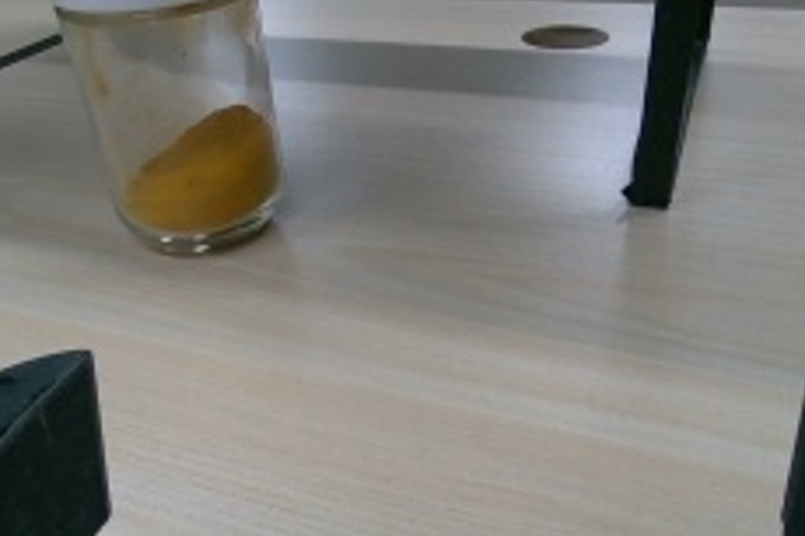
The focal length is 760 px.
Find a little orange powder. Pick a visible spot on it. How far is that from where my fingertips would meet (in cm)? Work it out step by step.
Where the fingertips would meet: at (431, 373), depth ≈ 11.2 cm
Little orange powder: at (208, 176), depth ≈ 26.9 cm
Ahead = object depth − fingertip depth = 26.9 − 11.2 = 15.7 cm
Right of the fingertips ≈ -6.6 cm
Down from the fingertips ≈ -6.0 cm
Straight-line distance = √(ahead² + right² + down²) = √(15.7² + (-6.6)² + (-6.0)²) = 18.1 cm
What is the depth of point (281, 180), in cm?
29.9
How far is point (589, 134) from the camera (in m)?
0.347
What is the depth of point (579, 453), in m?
0.191
